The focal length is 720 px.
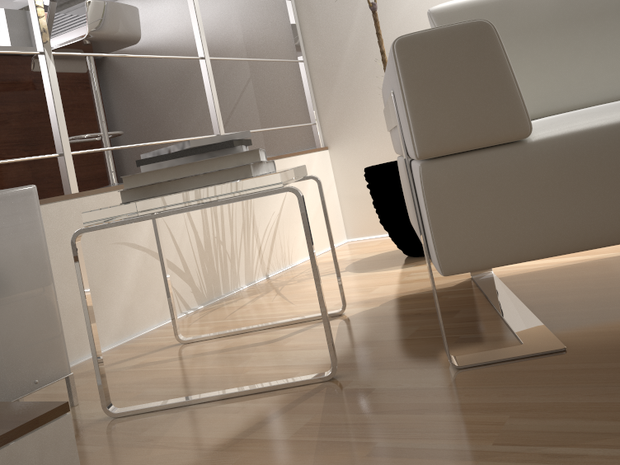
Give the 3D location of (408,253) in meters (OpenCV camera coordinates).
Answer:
(0.34, 0.07, 2.58)

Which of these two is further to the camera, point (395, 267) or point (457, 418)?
point (395, 267)

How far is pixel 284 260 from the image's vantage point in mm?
2924

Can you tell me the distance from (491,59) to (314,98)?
2.28 metres

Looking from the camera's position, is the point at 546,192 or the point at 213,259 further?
the point at 213,259

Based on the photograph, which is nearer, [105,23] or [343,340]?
[343,340]

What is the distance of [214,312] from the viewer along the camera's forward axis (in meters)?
2.33

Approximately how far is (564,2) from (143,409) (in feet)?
4.34

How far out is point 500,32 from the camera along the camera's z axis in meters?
1.72

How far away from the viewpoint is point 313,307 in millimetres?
2097

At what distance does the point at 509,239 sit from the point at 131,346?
1268 millimetres

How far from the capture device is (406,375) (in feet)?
4.41

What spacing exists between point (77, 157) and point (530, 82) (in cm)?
265

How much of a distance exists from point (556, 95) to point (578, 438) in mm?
956

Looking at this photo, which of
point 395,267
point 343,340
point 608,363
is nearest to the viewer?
point 608,363

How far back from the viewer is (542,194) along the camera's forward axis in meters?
1.13

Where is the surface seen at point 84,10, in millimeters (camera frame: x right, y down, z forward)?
(-1263, -1235, 3883)

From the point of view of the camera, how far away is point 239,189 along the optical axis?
1.38m

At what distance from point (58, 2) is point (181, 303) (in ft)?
6.89

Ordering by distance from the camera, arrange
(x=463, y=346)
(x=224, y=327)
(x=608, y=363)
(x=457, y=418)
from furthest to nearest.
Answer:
(x=224, y=327) → (x=463, y=346) → (x=608, y=363) → (x=457, y=418)

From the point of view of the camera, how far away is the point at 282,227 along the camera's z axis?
294cm

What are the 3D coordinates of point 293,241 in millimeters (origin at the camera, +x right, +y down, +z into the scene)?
(-66, 35, 3005)

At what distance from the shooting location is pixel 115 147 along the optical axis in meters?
2.23
